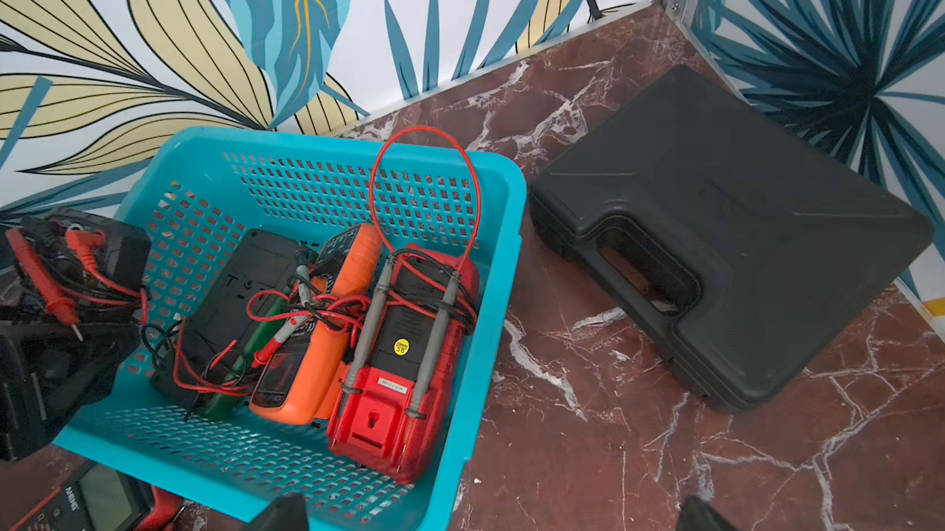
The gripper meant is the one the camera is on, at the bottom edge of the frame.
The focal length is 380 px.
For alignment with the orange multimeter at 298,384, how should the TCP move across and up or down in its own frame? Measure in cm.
It's 14.0 cm to the left and 9.3 cm down in the gripper's frame.
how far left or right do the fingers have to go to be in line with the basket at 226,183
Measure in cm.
Approximately 26.9 cm to the left.
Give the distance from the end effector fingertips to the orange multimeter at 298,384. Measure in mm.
It's 236 mm.
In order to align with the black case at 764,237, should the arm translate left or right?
It's right for the black case at 764,237.
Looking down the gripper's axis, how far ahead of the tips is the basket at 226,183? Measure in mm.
That'd be 337 mm.
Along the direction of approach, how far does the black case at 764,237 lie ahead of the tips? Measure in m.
0.206 m in the pointing direction.
